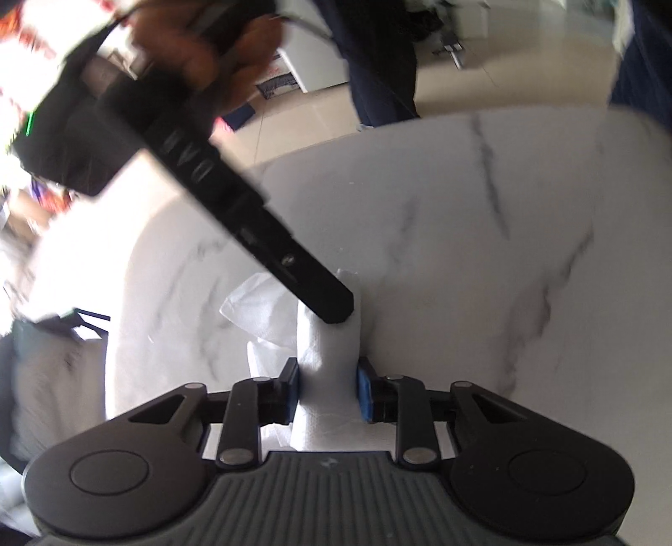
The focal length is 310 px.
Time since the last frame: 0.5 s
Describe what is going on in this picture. A black gripper holds a soft white rolled-up item over a pale tabletop with grey veins. A hand at the upper left holds another black device whose arm reaches toward the same item. Dark trouser legs and a tiled floor can be seen in the background.
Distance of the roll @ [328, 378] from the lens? 13.7 cm.
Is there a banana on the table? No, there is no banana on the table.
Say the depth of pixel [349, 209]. 21.4 cm.
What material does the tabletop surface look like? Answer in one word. Marble
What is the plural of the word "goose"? Geese
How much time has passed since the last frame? 0.5 s
